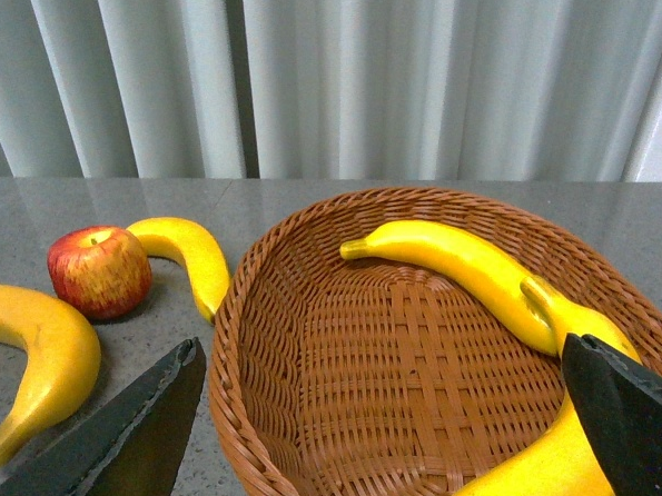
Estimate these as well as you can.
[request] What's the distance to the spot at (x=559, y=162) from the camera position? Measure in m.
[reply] Approx. 0.626 m
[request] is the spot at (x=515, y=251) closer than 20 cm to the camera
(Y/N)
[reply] N
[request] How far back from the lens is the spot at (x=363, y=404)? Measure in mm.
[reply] Approx. 267 mm
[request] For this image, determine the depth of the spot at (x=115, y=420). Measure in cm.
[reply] Approx. 7.2 cm
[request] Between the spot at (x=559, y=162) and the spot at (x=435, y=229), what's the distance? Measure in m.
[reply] Approx. 0.358 m
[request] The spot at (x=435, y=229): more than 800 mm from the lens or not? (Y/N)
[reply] N
